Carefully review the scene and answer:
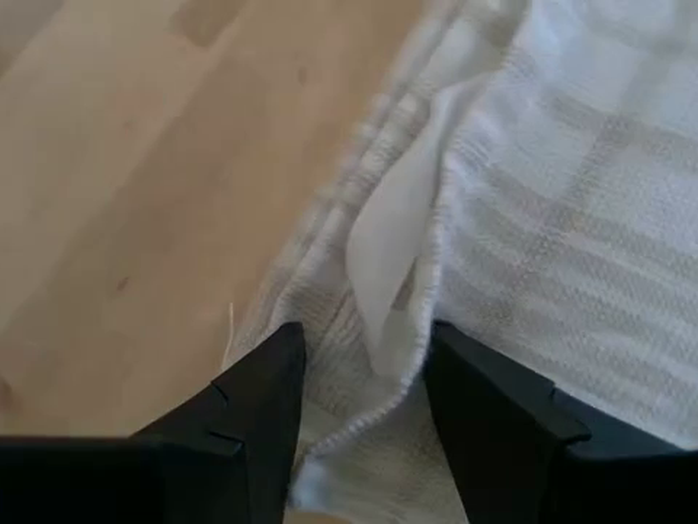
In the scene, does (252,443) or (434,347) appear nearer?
(252,443)

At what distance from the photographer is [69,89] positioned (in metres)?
0.117

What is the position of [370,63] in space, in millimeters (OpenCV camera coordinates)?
(5, -47, 114)

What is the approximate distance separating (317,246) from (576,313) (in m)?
0.057

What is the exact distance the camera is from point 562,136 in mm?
111

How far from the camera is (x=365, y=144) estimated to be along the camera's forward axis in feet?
0.365

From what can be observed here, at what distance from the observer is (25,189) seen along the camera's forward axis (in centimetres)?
11.4

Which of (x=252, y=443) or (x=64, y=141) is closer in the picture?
(x=252, y=443)

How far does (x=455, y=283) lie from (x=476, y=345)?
18 millimetres

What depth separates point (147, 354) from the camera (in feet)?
0.352

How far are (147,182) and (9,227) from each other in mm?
39

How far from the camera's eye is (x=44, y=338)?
109 millimetres

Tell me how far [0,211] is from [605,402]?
0.150m

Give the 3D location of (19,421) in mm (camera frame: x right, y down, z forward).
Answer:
(-80, 39, 107)

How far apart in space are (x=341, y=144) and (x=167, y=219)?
0.045m

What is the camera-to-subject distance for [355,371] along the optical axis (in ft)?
0.343

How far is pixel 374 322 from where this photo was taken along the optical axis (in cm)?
10.5

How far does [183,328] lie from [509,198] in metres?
0.080

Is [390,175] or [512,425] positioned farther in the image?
[390,175]

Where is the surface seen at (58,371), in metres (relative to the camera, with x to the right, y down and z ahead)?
(-0.071, 0.027, 0.108)

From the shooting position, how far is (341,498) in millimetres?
101
